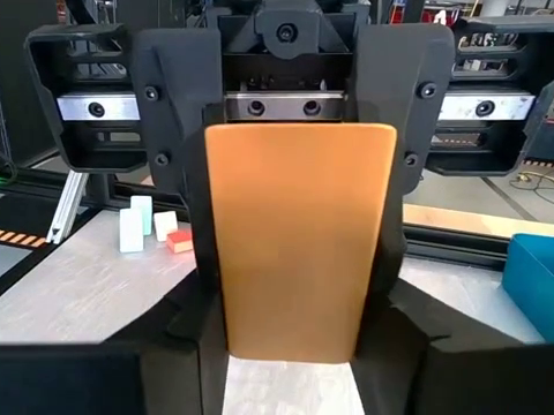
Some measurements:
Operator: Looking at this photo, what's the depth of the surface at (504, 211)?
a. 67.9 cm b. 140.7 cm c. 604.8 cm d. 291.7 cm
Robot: d
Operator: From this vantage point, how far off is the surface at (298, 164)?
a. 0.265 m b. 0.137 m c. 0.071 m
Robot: c
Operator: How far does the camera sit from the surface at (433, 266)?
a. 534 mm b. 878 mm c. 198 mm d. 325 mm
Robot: a
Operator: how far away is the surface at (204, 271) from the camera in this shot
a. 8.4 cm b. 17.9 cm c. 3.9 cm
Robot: a
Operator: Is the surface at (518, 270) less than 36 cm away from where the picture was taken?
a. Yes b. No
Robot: b
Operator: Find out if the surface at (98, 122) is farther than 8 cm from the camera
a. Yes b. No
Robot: a
